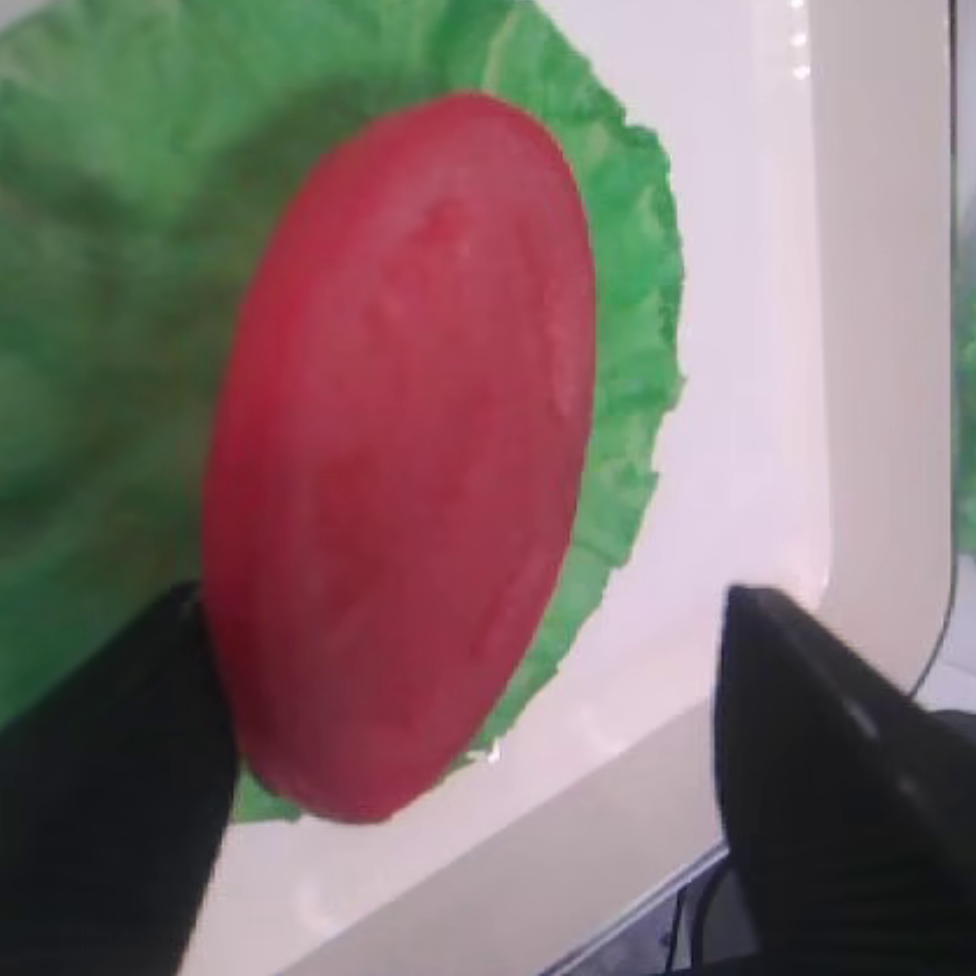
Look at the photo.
The Euclidean distance from the green lettuce leaf at (3, 395) to the red tomato slice at (402, 465) measures 4.7 cm.
The camera sees the red tomato slice at a depth of 11.5 cm.
The real-world length of the red tomato slice comes to approximately 7.7 cm.
The z-distance from the camera to the green lettuce leaf is 12.7 cm.
